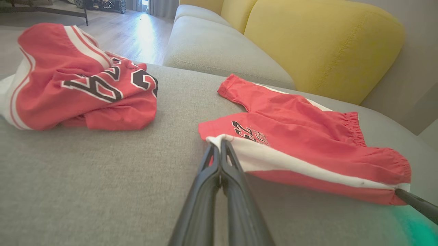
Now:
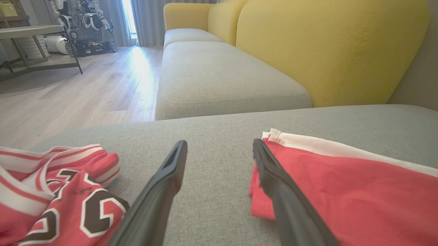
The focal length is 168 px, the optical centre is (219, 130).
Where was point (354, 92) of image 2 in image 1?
[330, 89]
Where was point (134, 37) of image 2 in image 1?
[145, 3]
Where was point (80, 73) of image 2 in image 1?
[86, 25]
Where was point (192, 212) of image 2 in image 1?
[192, 109]
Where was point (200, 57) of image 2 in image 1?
[209, 33]
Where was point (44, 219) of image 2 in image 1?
[113, 68]
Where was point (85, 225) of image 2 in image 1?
[133, 82]
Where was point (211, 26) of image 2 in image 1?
[224, 11]
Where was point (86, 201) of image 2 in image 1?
[133, 73]
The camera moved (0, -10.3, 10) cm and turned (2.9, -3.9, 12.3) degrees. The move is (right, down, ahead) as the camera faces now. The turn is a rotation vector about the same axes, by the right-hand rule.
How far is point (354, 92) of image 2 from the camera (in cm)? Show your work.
Same point in image 1: (330, 89)
Lens distortion: small
With the camera's turn undone = (330, 89) rotated by (-2.9, 3.9, -12.3) degrees = (334, 72)
Parallax in x = 334 - 354 = -20 px
Pixels from centre = 334 - 219 = 115 px
Depth = (focal length × move right - pixels from centre × move ahead) / parallax = (168 × 0 - 115 × 10) / (-20) = (0 - 1150) / (-20) = -1150 / (-20) = 57.5 cm
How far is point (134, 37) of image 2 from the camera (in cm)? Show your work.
Same point in image 1: (145, 3)
Lens distortion: too large to triangulate
Depth ≈ 306.0 cm
